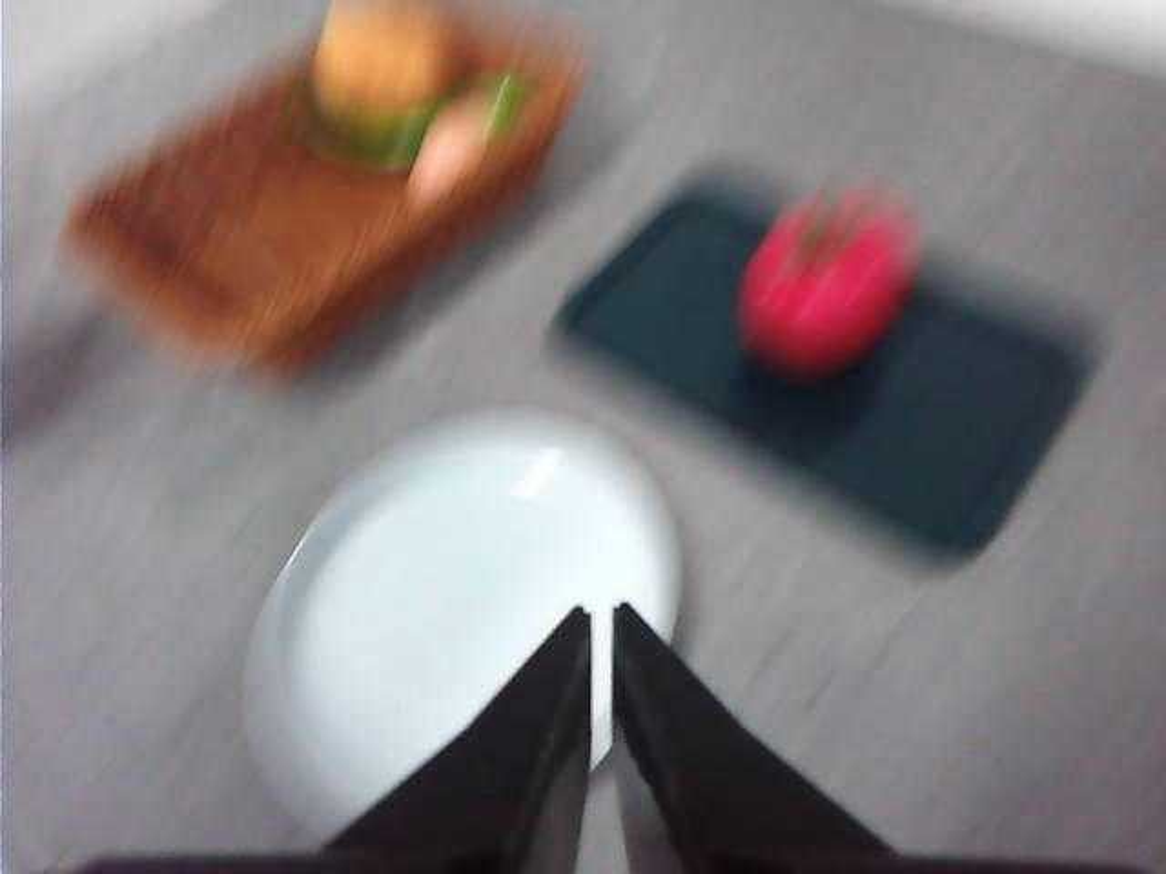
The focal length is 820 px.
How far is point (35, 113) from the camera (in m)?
0.697
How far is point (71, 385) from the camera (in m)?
0.506
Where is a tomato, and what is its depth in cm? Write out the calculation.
Position in the image: (828, 277)
Opposite edges: (762, 241), (891, 323)
Apparent size = sqrt((891 - 762)^2 + (323 - 241)^2) = 153 px
True size ≈ 7.8 cm
Distance = focal length * true size / apparent size = 820 * 7.8 / 153 = 41.8 cm
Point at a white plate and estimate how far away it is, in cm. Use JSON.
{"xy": [456, 550], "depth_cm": 40.9}
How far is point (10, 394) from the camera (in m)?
0.506
